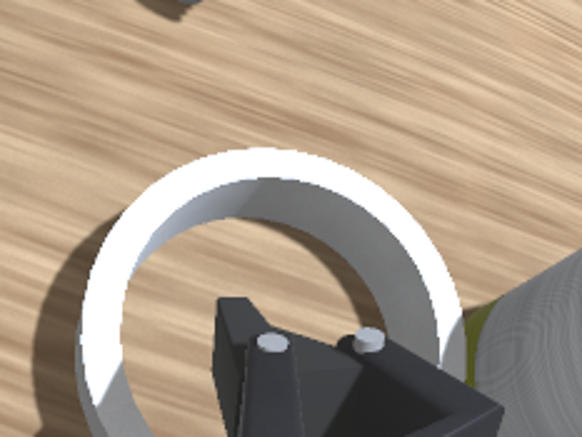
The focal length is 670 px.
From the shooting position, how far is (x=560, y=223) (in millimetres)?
223

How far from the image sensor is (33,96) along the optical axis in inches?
6.86

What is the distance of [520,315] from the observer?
160 mm

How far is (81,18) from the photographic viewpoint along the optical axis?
0.190m

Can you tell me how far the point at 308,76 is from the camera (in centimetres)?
21.0

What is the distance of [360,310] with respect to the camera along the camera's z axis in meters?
0.183

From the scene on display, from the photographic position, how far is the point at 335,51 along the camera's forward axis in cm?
21.9

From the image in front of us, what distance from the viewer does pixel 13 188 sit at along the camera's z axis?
0.530ft

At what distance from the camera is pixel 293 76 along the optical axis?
0.684 feet
